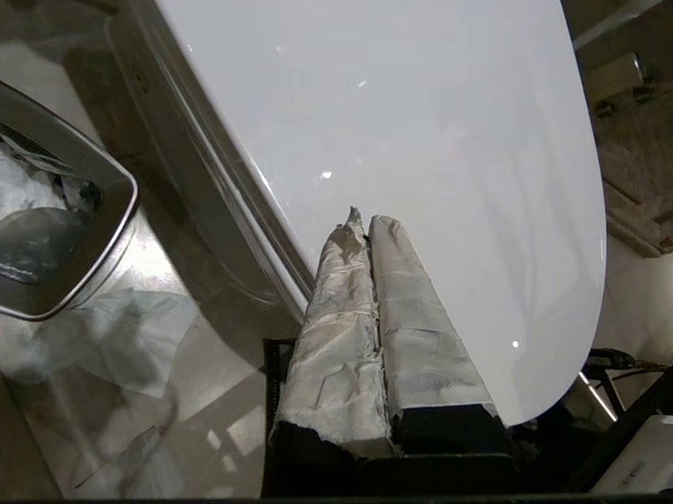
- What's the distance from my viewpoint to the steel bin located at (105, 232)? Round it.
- About 42 cm.
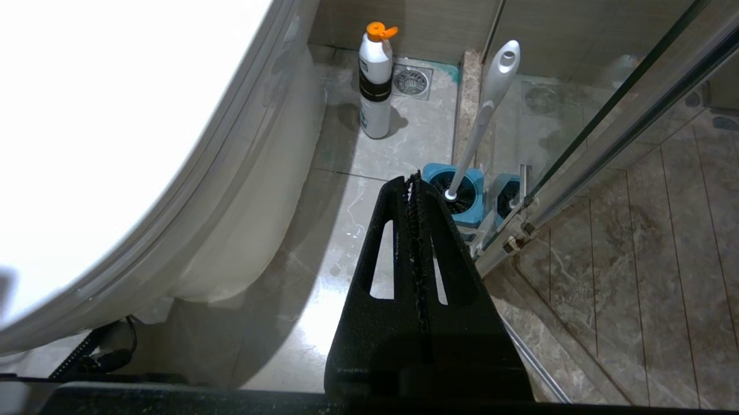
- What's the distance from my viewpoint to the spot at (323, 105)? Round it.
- About 76 cm.
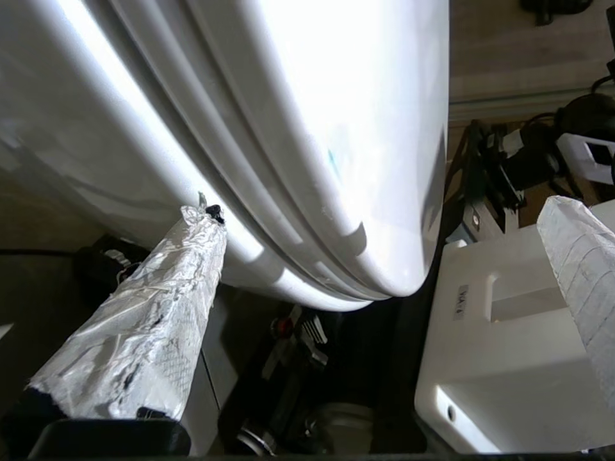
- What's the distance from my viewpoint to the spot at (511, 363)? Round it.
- About 27 cm.
